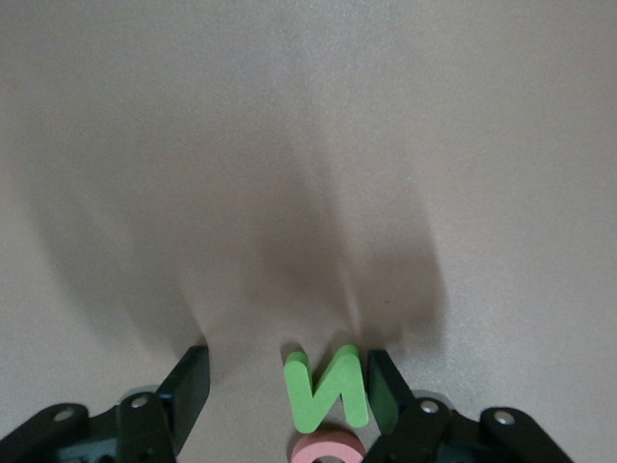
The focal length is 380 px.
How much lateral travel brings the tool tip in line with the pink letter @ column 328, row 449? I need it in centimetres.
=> Right by 1.7cm
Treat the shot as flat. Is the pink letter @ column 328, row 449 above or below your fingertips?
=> Below
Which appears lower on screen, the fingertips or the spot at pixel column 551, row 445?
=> The spot at pixel column 551, row 445
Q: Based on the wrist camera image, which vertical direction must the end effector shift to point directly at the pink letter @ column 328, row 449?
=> Down
